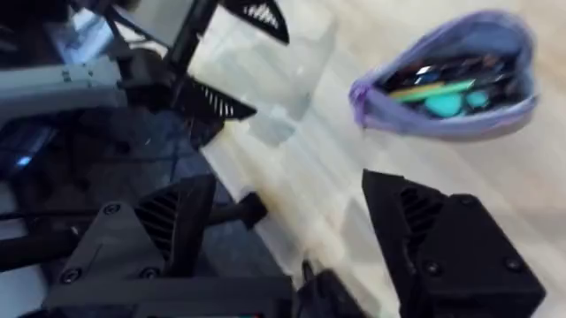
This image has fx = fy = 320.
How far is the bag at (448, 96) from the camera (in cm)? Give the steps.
Real size: about 12.5 cm
Edge pixels: (430, 33), (460, 135)
Size in the image = sqrt((460 - 430)^2 + (135 - 33)^2) = 106 px
Distance = focal length * real size / size in the image = 320 * 12.5 / 106 = 37.7 cm
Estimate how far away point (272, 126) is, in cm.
54.2
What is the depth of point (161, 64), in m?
0.359
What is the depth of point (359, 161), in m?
0.482
